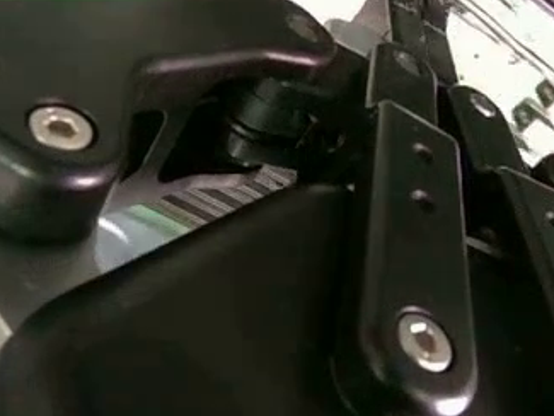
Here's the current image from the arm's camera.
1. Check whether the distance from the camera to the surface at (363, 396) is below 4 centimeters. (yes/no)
no
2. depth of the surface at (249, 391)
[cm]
6.6 centimeters
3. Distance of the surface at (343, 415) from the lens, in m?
0.068 meters
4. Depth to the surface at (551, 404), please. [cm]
7.9 centimeters
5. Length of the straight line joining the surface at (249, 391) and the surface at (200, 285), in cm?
1.3 centimeters
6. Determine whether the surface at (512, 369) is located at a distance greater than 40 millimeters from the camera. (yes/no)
yes
